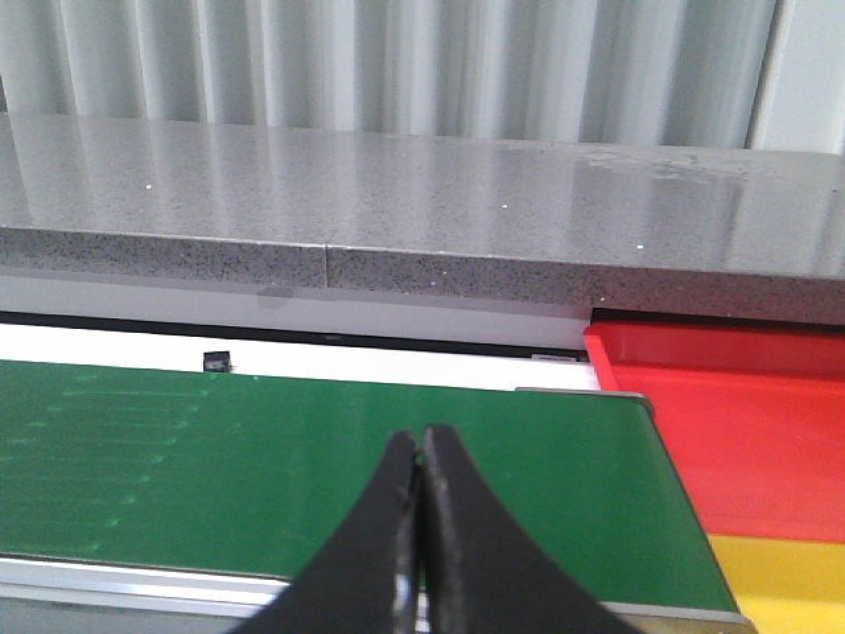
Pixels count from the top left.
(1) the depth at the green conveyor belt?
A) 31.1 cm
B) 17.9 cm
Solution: A
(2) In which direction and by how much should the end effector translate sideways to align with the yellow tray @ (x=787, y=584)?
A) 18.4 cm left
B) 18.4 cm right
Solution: B
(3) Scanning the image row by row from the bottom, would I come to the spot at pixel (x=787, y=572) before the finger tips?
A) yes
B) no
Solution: A
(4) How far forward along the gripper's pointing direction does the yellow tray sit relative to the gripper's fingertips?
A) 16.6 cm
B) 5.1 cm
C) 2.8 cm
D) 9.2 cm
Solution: A
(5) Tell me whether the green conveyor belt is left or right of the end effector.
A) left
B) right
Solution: A
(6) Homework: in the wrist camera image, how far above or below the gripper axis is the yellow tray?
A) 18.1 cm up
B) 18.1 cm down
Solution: B
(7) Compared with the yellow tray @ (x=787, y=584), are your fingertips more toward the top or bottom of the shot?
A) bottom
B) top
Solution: B
